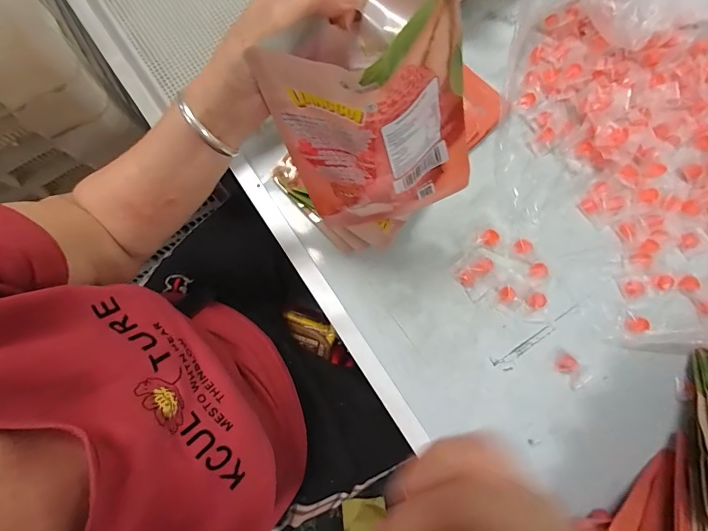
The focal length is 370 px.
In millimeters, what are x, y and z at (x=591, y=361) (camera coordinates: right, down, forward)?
(299, 120, 459)

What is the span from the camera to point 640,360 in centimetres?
45.7

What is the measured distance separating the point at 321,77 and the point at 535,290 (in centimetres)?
38.5

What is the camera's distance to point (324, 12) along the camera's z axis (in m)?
0.221

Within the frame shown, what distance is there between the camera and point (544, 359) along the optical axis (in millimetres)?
463

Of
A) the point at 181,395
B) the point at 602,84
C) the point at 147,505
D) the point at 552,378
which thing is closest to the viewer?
the point at 147,505

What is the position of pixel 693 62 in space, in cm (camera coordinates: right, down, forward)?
(45.7, -27.4, 49.2)

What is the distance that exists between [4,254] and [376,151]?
0.776 ft

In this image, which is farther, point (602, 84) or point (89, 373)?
point (602, 84)

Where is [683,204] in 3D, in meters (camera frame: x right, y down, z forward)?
(0.441, -0.081, 0.490)

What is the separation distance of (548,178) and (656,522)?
0.409m

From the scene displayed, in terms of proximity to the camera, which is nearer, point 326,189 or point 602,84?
point 326,189

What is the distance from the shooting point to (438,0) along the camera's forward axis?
19.6cm

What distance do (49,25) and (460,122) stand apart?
1.264 feet

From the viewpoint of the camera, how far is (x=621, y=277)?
1.568ft

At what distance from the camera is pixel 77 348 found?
0.722 ft

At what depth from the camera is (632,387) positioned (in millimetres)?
449

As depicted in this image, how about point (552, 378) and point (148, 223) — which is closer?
point (148, 223)

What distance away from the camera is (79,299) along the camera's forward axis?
0.800ft

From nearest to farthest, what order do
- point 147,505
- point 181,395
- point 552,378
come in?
point 147,505 < point 181,395 < point 552,378

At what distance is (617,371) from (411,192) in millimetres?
359

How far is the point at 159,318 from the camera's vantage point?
0.946 ft

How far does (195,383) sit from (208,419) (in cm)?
3.0
